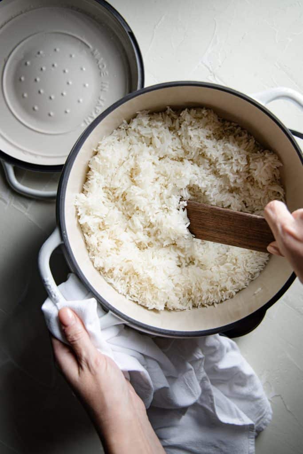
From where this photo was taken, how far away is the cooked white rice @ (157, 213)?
~590 mm
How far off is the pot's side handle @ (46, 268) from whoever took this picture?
~531 mm
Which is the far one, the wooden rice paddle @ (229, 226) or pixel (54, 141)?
Pixel (54, 141)
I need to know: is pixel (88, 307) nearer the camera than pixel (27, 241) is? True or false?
True
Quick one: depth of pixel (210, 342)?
~622 mm
